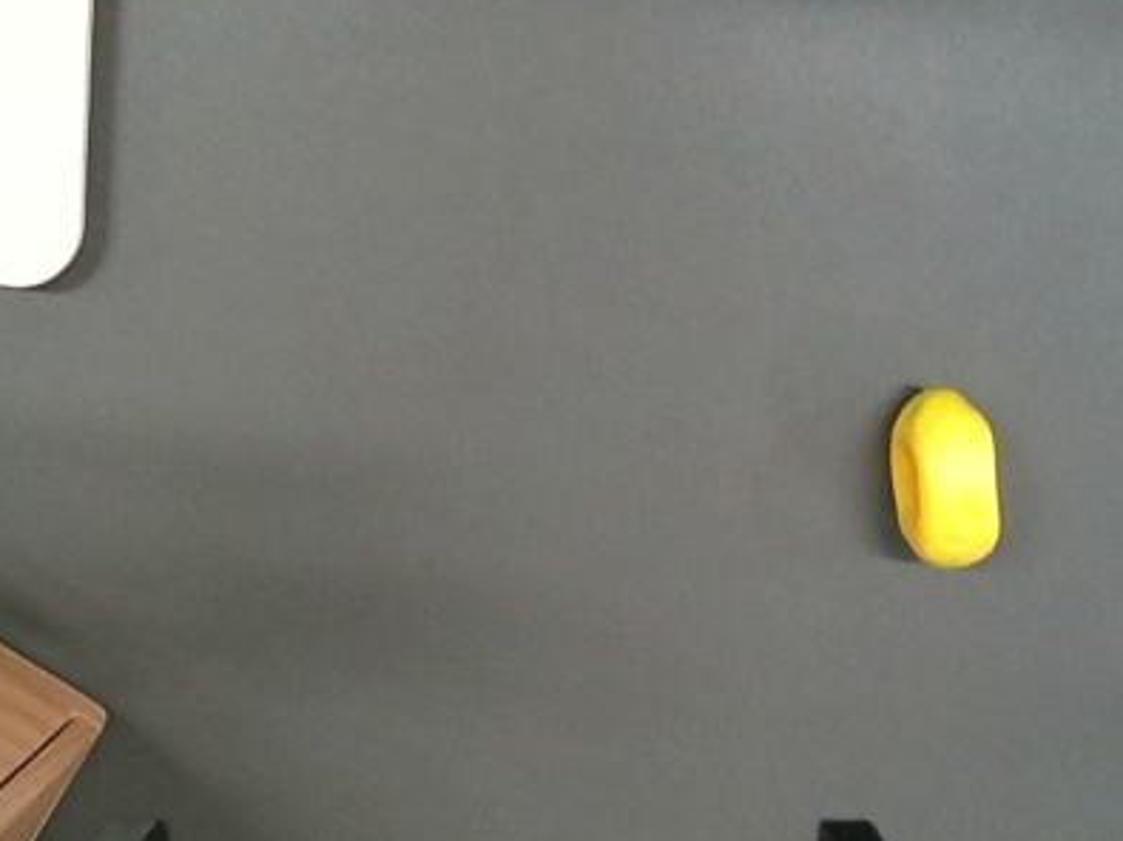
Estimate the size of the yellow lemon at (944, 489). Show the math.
Real size ≈ 8.5 cm
Edge pixels: (938, 387), (950, 568)
Size in the image = √((950 − 938)² + (568 − 387)²) = 181 px
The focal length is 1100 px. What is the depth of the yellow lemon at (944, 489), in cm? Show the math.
Distance from the camera = focal length × real size ÷ size in the image = 1100 × 8.5 ÷ 181 = 51.7 cm
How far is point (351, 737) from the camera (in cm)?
59.7
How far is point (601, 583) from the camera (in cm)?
56.8
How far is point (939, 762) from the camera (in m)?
0.586
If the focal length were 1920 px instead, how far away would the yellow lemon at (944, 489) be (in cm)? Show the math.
Distance from the camera = focal length × real size ÷ size in the image = 1920 × 8.5 ÷ 181 = 90.2 cm
